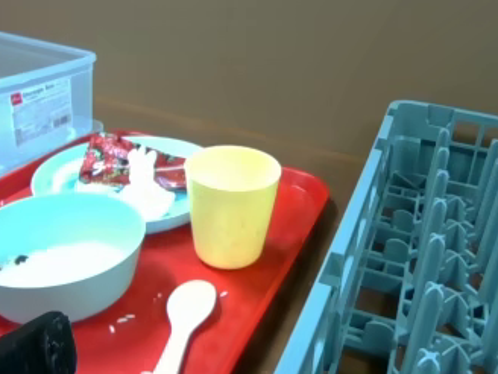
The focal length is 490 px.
**If the light-blue bowl at 38,224 were pushed directly away from the centre of the photo, which way would it move in the image, left or right?**
left

**Would the light-blue bowl at 38,224 mostly fit inside a crop of the image's left half?**
yes

